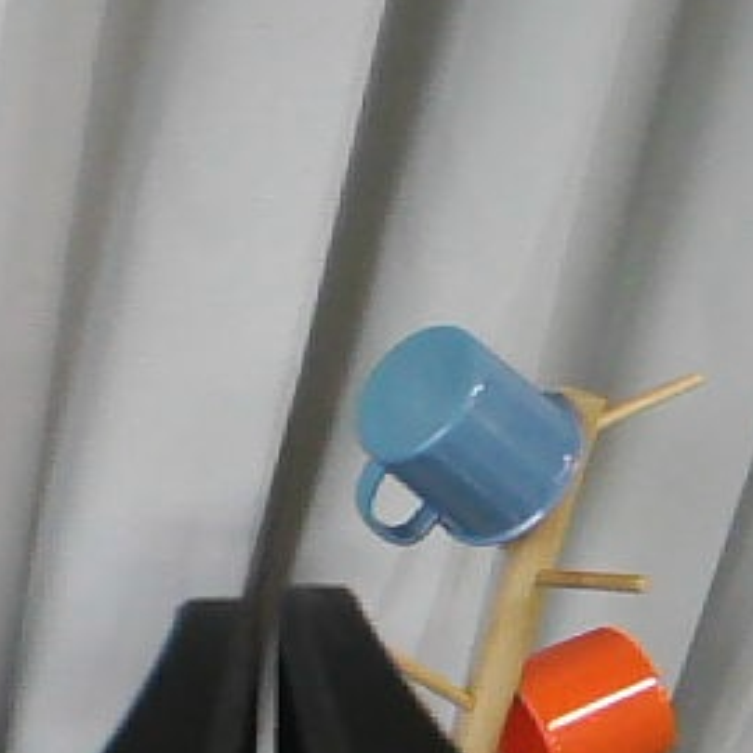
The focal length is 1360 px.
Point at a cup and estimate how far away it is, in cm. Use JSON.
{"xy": [483, 444], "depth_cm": 53.3}
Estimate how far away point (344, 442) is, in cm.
71.4
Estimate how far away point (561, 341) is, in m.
0.730
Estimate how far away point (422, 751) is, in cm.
8.5
